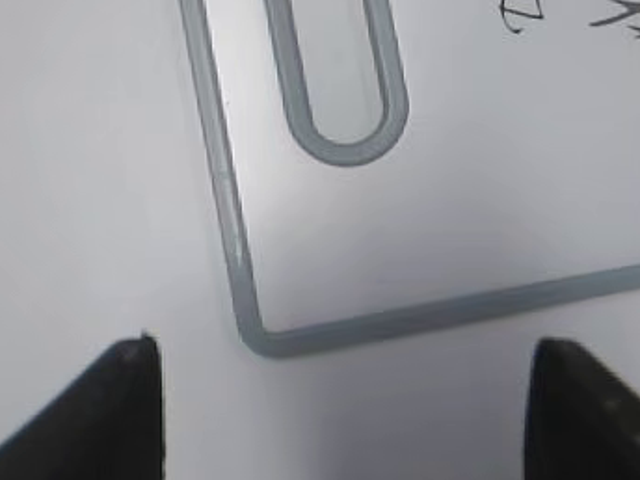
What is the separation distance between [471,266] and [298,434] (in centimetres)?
8.0

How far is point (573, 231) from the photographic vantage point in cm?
30.3

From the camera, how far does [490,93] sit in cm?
30.1

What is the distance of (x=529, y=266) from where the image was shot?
304 mm

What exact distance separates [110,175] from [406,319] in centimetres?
11.0

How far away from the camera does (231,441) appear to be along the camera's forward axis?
310 mm

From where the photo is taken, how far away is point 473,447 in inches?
12.22

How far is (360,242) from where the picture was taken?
11.95 inches

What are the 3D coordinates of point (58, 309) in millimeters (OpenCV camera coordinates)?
(-87, 23, 309)

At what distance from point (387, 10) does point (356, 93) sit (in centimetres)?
3.0

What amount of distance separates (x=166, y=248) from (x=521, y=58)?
0.443 ft

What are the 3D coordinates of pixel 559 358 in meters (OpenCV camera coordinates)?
(0.029, 0.014, 0.112)

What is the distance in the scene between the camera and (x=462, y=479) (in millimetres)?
311

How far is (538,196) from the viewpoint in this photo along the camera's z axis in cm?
30.3

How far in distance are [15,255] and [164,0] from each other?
99 millimetres

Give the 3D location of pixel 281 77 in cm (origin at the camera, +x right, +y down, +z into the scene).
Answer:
(-1.3, -5.4, 30.1)

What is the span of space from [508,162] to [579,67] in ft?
0.130

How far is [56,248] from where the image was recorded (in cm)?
30.8
